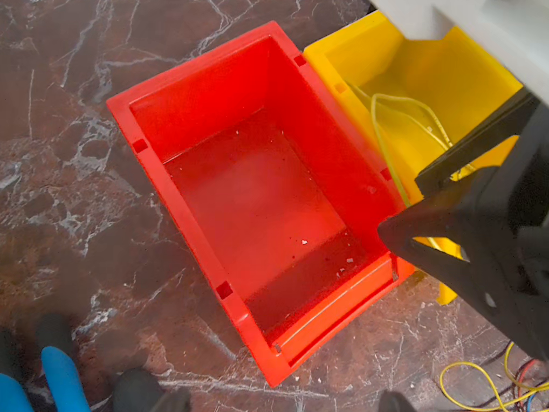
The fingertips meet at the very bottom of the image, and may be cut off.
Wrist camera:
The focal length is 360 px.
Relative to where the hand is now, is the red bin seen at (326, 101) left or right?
right

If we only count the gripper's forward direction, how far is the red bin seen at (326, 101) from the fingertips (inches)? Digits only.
6.6

